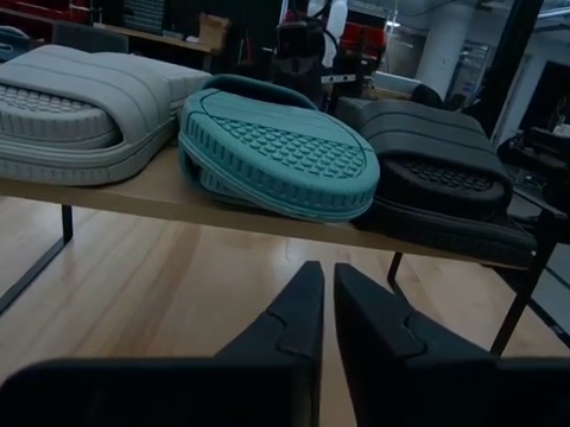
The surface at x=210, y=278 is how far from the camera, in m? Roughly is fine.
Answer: 0.43 m.
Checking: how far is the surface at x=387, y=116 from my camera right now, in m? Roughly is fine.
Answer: I'd estimate 0.29 m.
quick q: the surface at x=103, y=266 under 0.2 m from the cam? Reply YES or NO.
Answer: NO.
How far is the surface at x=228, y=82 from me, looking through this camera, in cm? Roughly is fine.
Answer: Close to 32 cm.
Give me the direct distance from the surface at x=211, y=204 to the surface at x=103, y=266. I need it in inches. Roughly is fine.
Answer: Around 10 in.
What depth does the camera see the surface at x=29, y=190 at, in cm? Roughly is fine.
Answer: Roughly 22 cm.
